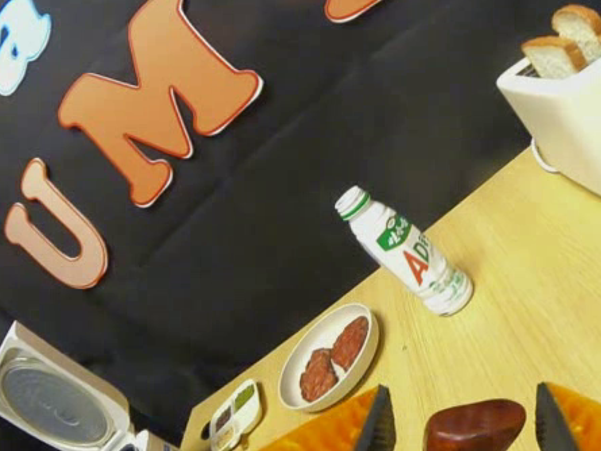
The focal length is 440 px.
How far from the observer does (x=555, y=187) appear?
46.9 centimetres

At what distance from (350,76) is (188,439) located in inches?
36.52

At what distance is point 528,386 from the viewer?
29.0 cm

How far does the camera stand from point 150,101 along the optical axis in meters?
0.76

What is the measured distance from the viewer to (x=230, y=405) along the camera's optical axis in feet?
2.53

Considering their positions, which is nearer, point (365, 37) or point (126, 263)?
point (365, 37)

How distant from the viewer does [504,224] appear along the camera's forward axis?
50.8cm

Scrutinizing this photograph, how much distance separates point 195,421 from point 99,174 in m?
0.64

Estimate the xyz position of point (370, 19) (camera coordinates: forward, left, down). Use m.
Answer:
(0.639, -0.093, -0.387)

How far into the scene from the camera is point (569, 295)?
32.4cm

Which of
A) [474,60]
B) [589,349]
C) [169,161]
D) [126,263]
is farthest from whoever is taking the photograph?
[126,263]

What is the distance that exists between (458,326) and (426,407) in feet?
0.36

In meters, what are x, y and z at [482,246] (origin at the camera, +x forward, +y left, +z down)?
(0.513, -0.231, 0.033)

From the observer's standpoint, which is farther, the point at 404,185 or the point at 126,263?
the point at 126,263

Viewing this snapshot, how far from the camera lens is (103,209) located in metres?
0.87

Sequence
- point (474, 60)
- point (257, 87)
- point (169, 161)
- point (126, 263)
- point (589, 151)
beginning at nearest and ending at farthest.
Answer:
1. point (589, 151)
2. point (474, 60)
3. point (257, 87)
4. point (169, 161)
5. point (126, 263)

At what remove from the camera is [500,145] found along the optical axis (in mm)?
698

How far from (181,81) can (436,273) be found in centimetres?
58.6

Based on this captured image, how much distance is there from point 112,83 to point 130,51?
0.07 m

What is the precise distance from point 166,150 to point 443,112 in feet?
1.71

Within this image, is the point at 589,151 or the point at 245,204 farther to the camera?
the point at 245,204

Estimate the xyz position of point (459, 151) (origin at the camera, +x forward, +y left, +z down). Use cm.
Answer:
(71.6, -28.0, -15.0)

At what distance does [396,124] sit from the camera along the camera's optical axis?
712 mm
